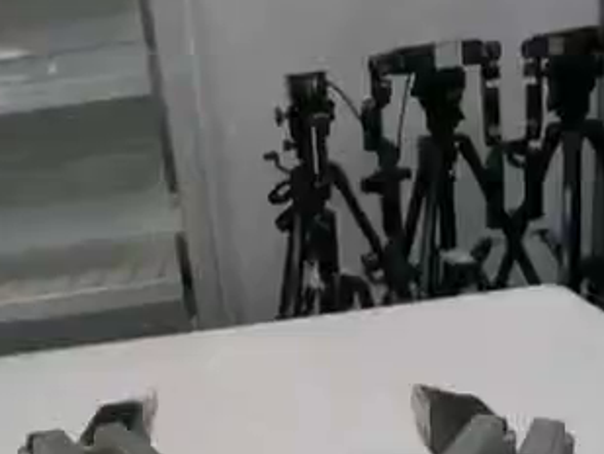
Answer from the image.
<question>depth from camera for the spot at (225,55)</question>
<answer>5.4 feet</answer>
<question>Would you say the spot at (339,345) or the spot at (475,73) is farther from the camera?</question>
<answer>The spot at (475,73)</answer>
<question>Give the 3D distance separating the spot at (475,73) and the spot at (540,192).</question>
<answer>1.2 feet</answer>
